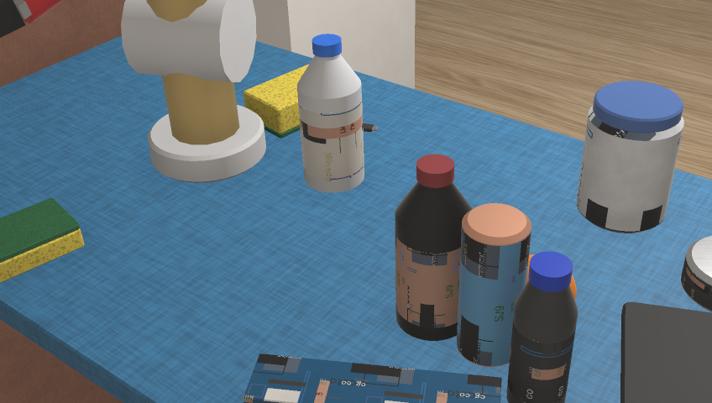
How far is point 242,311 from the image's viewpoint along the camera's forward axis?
0.786m

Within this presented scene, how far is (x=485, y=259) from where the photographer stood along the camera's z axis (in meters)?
0.651

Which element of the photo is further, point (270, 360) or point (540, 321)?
point (270, 360)

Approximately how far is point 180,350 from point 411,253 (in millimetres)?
220

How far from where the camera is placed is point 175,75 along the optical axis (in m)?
0.925

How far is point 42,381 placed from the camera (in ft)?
4.676

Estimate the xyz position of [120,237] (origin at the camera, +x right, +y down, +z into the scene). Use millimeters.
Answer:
(-242, 37, 887)

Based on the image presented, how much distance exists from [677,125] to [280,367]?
1.424 ft

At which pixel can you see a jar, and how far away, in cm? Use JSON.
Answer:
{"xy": [630, 156], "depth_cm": 80.8}

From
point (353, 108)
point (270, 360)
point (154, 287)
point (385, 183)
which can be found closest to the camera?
point (270, 360)

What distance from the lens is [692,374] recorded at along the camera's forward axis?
68.6 cm

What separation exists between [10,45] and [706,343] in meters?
0.953

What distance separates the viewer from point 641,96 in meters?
0.827

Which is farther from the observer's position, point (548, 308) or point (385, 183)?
point (385, 183)

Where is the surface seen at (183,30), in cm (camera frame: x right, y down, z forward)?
(-17.6, -17.4, 88.1)

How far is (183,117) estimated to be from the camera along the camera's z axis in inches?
37.50

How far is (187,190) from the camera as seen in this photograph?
95.6 centimetres

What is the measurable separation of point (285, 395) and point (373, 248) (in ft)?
0.794
